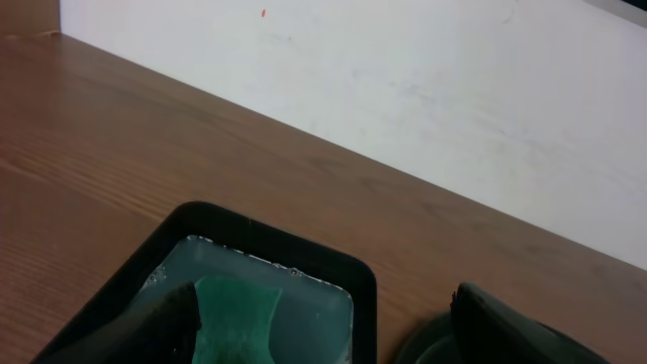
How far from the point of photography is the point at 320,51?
1.811 feet

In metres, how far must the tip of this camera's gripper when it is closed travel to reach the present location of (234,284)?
0.207

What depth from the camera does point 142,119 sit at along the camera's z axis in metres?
0.453

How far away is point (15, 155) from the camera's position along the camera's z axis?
31.9cm

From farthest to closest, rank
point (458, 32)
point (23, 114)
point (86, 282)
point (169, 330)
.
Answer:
point (458, 32) > point (23, 114) > point (86, 282) > point (169, 330)

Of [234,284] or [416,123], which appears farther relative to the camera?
[416,123]

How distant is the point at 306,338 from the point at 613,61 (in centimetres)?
60.2

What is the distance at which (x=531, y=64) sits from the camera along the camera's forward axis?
0.517m

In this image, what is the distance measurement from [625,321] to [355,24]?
0.600m

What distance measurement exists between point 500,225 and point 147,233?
1.828 ft

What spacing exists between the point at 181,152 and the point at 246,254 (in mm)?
188

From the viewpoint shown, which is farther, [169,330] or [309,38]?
[309,38]

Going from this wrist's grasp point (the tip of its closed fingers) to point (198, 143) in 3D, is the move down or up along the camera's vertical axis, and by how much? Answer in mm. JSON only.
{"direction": "up", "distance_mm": 88}

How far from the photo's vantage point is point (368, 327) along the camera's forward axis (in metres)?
0.268

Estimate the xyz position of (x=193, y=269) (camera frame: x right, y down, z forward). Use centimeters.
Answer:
(-11.5, 7.5, 28.2)

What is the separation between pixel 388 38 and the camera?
1.737 feet

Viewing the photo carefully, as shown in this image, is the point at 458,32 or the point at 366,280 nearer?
the point at 366,280

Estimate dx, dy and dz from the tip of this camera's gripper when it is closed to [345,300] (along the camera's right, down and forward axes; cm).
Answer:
(1.8, 7.9, 21.6)

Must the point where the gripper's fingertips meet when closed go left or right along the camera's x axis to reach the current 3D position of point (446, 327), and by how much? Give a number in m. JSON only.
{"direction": "right", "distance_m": 0.118}

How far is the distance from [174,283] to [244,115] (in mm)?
374

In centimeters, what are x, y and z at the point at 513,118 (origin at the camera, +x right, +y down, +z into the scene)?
(31.9, -10.8, 55.9)

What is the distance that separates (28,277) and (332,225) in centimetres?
28.2

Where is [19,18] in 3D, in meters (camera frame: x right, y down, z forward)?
(-0.494, -0.263, 0.524)

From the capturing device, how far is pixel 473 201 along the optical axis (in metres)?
0.631

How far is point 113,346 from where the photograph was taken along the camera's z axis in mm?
60

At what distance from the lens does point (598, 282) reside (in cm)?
54.2

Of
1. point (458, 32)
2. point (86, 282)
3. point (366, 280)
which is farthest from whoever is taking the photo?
point (458, 32)
